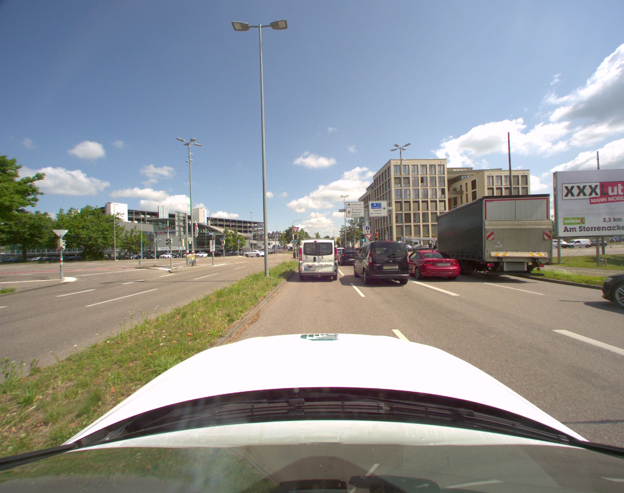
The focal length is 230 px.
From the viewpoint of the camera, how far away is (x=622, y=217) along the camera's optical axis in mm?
15027

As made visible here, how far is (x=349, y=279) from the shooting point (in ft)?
36.8

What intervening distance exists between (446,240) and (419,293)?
8.78 meters

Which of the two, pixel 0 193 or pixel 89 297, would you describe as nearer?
pixel 89 297

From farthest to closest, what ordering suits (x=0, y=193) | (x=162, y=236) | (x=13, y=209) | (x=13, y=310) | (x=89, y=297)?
(x=162, y=236)
(x=13, y=209)
(x=0, y=193)
(x=89, y=297)
(x=13, y=310)

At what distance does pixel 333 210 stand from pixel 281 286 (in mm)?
18419

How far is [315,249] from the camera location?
42.2ft

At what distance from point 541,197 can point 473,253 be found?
340 centimetres

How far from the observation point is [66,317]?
5959 mm

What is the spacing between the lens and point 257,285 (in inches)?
328

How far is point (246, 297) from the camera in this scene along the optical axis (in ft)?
20.7

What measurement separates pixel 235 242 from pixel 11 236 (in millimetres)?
43718

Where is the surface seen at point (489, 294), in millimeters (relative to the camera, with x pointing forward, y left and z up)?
(7511, -5572, -1560)

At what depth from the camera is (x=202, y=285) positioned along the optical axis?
10378 millimetres

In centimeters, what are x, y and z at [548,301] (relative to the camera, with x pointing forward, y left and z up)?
(630, -625, -151)

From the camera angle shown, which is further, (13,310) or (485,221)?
(485,221)

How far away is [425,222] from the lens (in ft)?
225

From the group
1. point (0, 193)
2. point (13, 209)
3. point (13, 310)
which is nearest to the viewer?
point (13, 310)

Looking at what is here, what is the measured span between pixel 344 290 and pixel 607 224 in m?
19.2

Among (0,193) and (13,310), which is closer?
(13,310)

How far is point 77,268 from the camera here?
33519 mm

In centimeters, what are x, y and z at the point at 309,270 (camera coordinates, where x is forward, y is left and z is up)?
(1057, 32, -112)

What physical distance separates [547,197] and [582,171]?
946 cm
